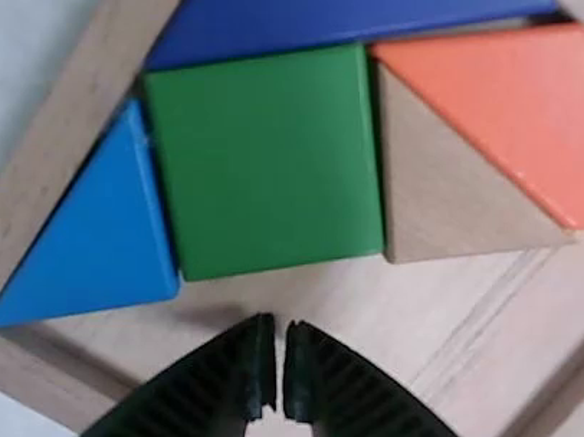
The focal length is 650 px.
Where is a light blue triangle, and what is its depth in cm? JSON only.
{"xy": [99, 256], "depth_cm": 11.5}
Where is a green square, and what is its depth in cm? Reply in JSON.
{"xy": [265, 150], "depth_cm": 11.1}
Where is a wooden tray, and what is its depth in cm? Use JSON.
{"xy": [531, 347], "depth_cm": 13.3}
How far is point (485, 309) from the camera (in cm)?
13.1
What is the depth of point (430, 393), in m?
0.135
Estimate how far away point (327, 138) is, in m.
0.111
